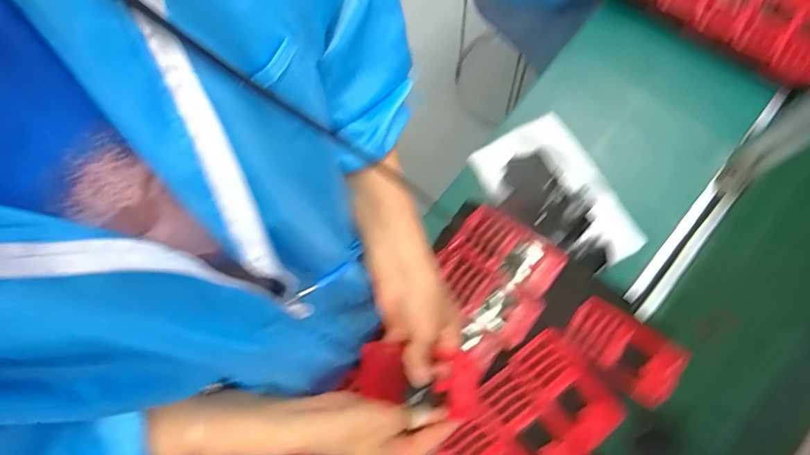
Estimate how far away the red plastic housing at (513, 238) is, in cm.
61.6
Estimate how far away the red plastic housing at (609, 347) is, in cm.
56.9
